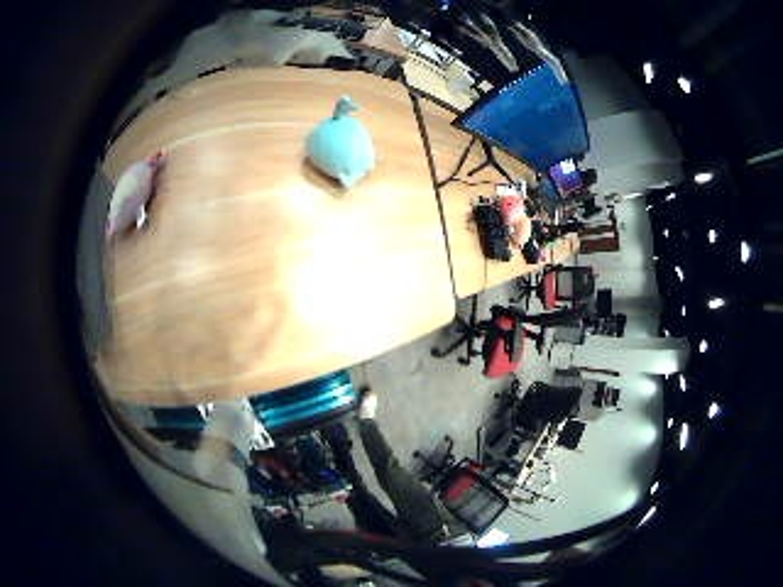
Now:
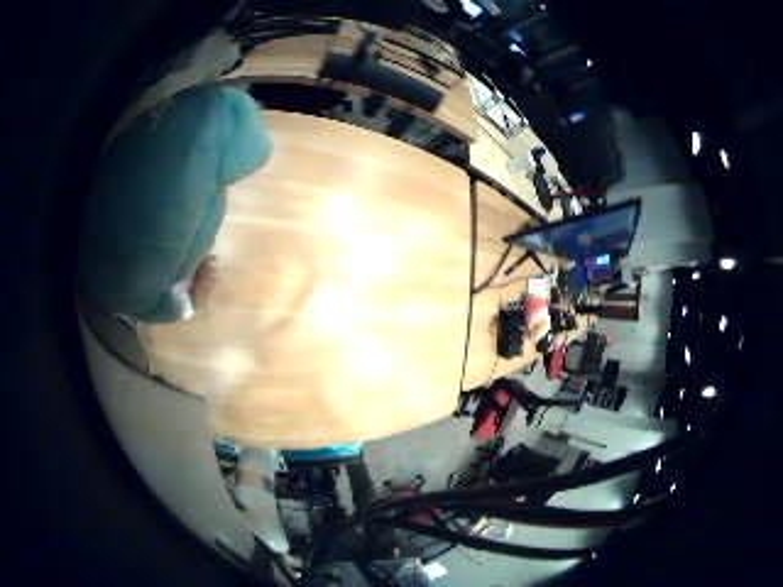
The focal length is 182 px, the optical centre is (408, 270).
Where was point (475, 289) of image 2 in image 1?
[440, 183]
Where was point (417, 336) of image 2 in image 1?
[382, 215]
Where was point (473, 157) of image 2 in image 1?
[410, 79]
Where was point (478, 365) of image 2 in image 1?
[466, 268]
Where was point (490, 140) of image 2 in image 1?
[427, 70]
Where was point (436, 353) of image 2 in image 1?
[411, 237]
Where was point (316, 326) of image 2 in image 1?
[264, 208]
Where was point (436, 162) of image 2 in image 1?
[371, 76]
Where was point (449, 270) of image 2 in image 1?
[402, 154]
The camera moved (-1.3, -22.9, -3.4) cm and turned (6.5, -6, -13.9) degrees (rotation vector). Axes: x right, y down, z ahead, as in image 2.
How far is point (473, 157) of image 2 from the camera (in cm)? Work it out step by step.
Match in image 1: (410, 79)
Lens distortion: too large to triangulate
Estimated depth ~ 60.6 cm
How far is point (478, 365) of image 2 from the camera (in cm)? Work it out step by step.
Match in image 1: (466, 268)
Lens distortion: too large to triangulate
Estimated depth ~ 57.5 cm
